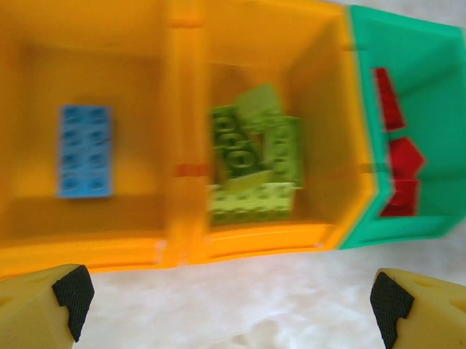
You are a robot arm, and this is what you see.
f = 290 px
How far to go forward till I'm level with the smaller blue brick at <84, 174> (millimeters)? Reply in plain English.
The remaining forward travel before the fingers are even with the smaller blue brick at <84, 174> is 102 mm.

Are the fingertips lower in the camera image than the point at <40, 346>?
No.

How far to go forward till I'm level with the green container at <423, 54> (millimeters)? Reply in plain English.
The remaining forward travel before the fingers are even with the green container at <423, 54> is 225 mm.

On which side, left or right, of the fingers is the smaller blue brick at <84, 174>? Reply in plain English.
In this image, the smaller blue brick at <84, 174> sits on the gripper's left.

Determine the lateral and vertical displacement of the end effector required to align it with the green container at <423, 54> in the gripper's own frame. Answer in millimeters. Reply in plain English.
Aligning the claw with the green container at <423, 54> in the gripper's own frame takes 183 mm to the right and 58 mm up.

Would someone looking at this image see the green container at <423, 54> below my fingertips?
No.

